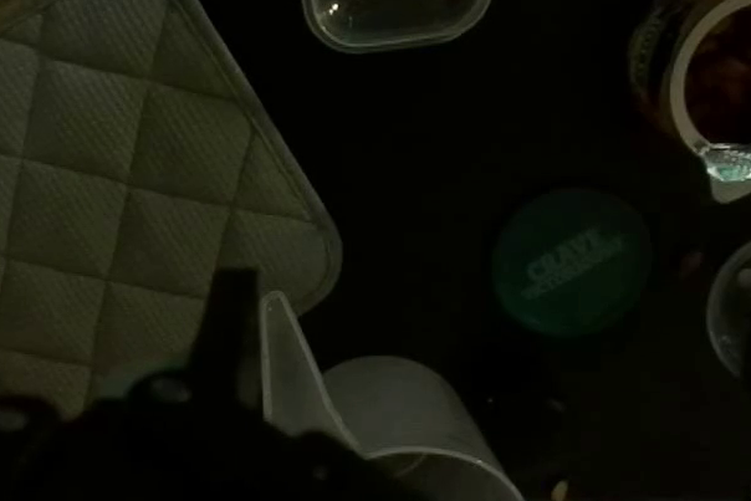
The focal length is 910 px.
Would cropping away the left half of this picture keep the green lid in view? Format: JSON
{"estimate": "yes"}
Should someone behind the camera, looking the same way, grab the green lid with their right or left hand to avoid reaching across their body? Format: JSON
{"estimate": "right"}
